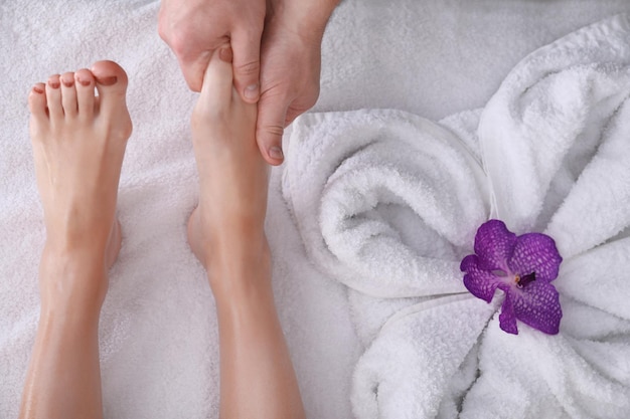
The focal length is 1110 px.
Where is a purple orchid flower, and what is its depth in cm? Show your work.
Pixel: (515, 275)
Edges: (480, 227), (557, 333)
Apparent size = √((557 − 480)² + (333 − 227)²) = 131 px
Actual size ≈ 10.5 cm
Distance = focal length × actual size ÷ apparent size = 1110 × 10.5 ÷ 131 = 89.0 cm
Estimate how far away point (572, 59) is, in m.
0.961
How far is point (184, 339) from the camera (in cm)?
91.9
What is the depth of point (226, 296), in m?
0.897
